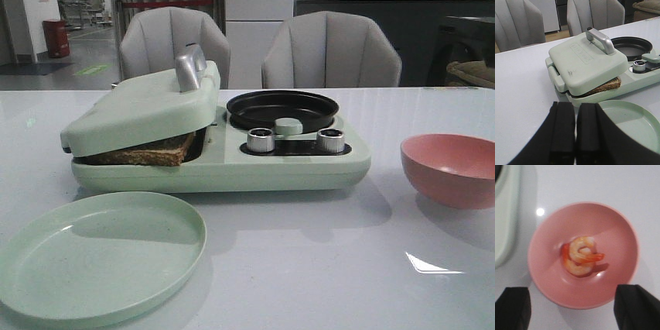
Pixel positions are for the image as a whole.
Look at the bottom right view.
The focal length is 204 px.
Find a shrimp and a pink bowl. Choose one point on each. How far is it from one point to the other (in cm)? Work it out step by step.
Shrimp: pixel (580, 255), depth: about 28.4 cm
Pink bowl: pixel (547, 254), depth: about 27.9 cm
Difference across the image: about 4.5 cm
Depth difference = 28.4 - 27.9 = 0.5 cm
Straight-line distance = sqrt(difference across the image^2 + depth difference^2) = sqrt(4.5^2 + 0.5^2) = 4.5 cm
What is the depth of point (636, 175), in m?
0.339
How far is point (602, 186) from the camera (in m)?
0.341
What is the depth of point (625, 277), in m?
0.236
